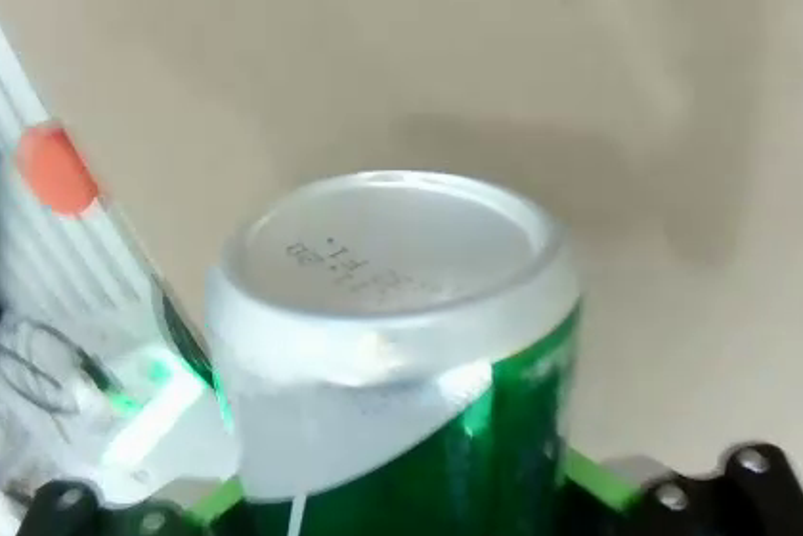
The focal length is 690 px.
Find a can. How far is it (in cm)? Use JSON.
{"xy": [392, 309], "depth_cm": 7.9}
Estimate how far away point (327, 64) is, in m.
0.147
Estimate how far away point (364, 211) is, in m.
0.103
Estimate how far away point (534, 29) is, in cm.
12.6
